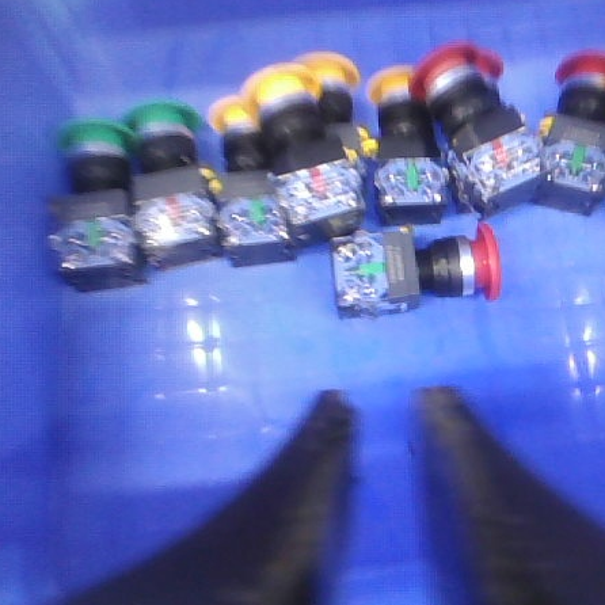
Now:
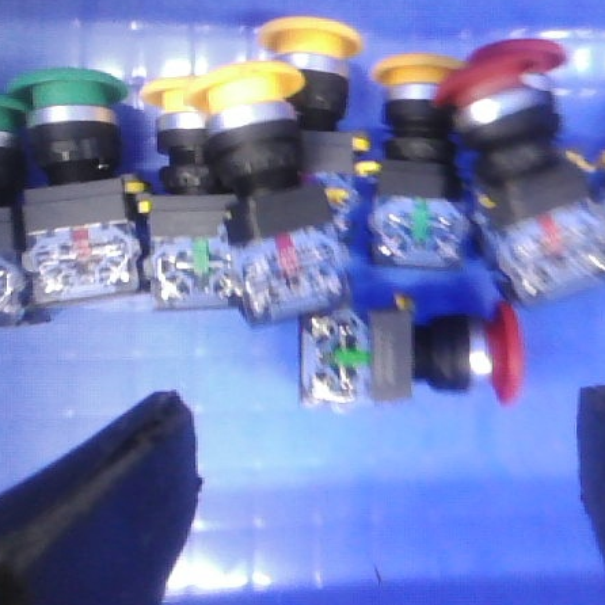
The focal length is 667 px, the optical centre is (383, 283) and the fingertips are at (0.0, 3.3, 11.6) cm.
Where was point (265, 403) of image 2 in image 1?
[310, 327]
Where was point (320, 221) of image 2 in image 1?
[339, 158]
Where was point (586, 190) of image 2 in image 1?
[523, 126]
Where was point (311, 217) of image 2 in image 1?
[332, 156]
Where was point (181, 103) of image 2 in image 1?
[237, 111]
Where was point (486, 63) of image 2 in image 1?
[440, 55]
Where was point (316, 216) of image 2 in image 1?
[336, 155]
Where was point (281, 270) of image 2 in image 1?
[314, 190]
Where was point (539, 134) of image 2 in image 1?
[483, 91]
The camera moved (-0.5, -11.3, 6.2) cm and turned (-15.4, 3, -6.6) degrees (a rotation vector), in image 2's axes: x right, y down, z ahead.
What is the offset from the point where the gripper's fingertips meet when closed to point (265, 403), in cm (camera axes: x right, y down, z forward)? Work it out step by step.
Same point in image 1: (310, 327)
Lens distortion: small
Without the rotation = (310, 327) rotated by (15.4, -3, 6.6) degrees = (278, 135)
Shift in y = 135 − 403 = -268 px
Pixels from centre = 135 − 283 = -148 px
Depth = (focal length × move down − pixels from centre × move ahead) ÷ shift = (667 × (-11.3) − (-148) × 6.2) ÷ (-268) = (-7537.1 − (-917.6)) ÷ (-268) = -6619.5 ÷ (-268) = 24.7 cm
Right of the camera = (x − centre x) × depth ÷ focal length = (265 − 383) × 24.7 ÷ 667 = -4.4 cm
Down from the camera = (y − centre y) × depth ÷ focal length = (403 − 283) × 24.7 ÷ 667 = 4.4 cm
From the fingertips = (right, down, depth) − fingertips = (-4.4, 4.4, 24.7) − (0.0, 3.3, 11.6) = (-4.4, 1.1, 13.1) cm
Would the fingertips close on that exact spot? no
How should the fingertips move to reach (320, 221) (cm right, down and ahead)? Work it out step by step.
Same point in image 1: (339, 158)
Lens distortion: small
Without the rotation = (339, 158) rotated by (15.4, -3, 6.6) degrees = (325, -50)
Shift in y = -50 − 221 = -271 px
Pixels from centre = -50 − 283 = -333 px
Depth = (focal length × move down − pixels from centre × move ahead) ÷ shift = (667 × (-11.3) − (-333) × 6.2) ÷ (-271) = (-7537.1 − (-2064.6)) ÷ (-271) = -5472.5 ÷ (-271) = 20.2 cm
Right of the camera = (x − centre x) × depth ÷ focal length = (320 − 383) × 20.2 ÷ 667 = -1.9 cm
Down from the camera = (y − centre y) × depth ÷ focal length = (221 − 283) × 20.2 ÷ 667 = -1.9 cm
From the fingertips = (right, down, depth) − fingertips = (-1.9, -1.9, 20.2) − (0.0, 3.3, 11.6) = (-1.9, -5.2, 8.6) cm
Would the fingertips close on that exact spot? no
